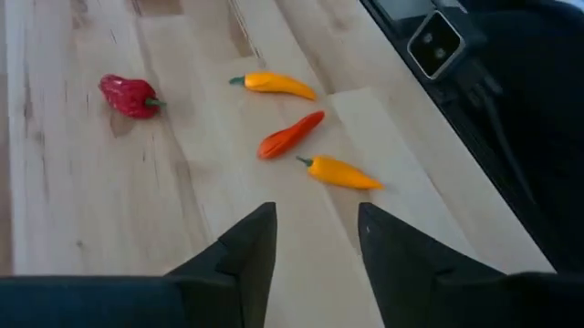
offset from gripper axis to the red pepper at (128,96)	12 cm to the left, 3 cm up
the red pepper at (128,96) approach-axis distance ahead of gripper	10 cm
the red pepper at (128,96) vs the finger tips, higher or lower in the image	higher
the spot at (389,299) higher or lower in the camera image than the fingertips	lower
